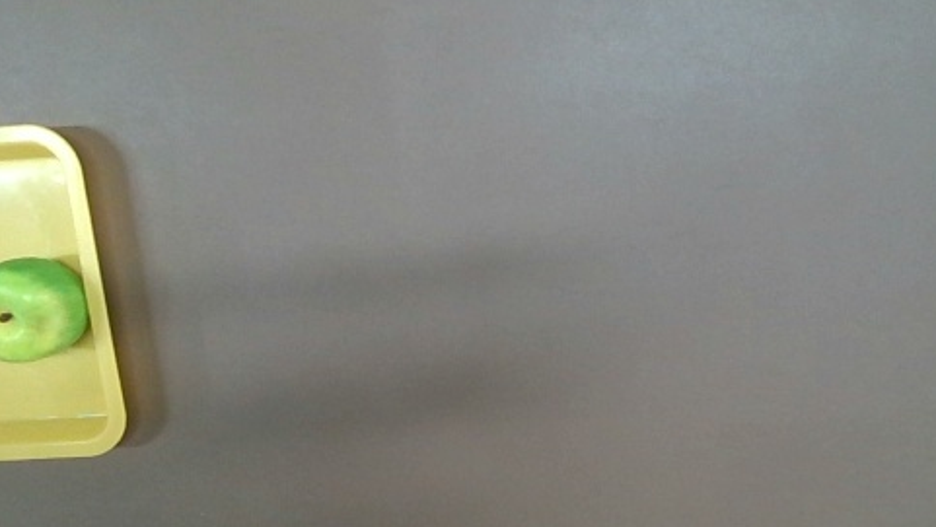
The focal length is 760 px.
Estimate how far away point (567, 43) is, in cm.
55.1
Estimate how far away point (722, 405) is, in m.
0.604
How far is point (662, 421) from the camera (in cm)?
60.9
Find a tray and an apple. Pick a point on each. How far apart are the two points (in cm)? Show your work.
Tray: at (4, 421), depth ≈ 62.9 cm
Apple: at (24, 308), depth ≈ 54.0 cm
Difference across the image ≈ 12.4 cm
Depth difference = 62.9 − 54.0 = 8.9 cm
Distance = √(difference across the image² + depth difference²) = √(12.4² + 8.9²) = 15.3 cm
